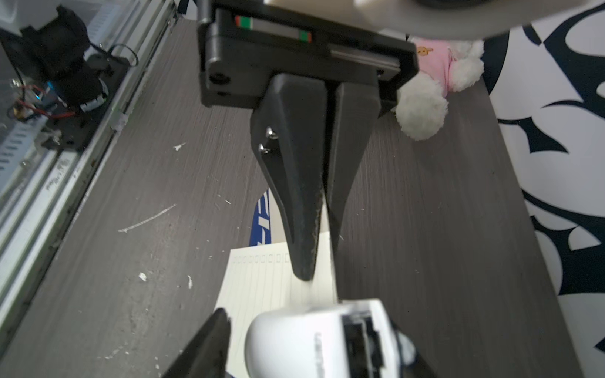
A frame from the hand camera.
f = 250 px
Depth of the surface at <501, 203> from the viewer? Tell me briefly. Depth: 42.4 cm.
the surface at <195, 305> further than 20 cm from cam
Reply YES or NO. YES
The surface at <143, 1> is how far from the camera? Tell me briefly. 55.6 cm or so.
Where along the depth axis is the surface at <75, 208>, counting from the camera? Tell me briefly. Depth: 36.7 cm.
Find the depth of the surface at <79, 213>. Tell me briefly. It's roughly 36.4 cm from the lens.
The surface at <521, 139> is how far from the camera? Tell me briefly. The surface at <521, 139> sits about 43.9 cm away.
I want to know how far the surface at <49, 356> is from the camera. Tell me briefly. It's roughly 29.4 cm from the lens.
